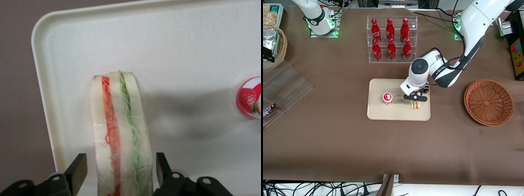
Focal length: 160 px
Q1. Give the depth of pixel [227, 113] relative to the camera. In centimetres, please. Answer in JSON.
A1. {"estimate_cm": 19.2}

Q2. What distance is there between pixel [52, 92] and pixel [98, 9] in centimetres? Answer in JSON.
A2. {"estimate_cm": 11.1}

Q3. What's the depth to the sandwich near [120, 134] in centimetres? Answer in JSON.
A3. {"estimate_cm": 13.0}

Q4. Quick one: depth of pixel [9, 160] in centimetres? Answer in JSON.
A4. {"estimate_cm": 21.7}

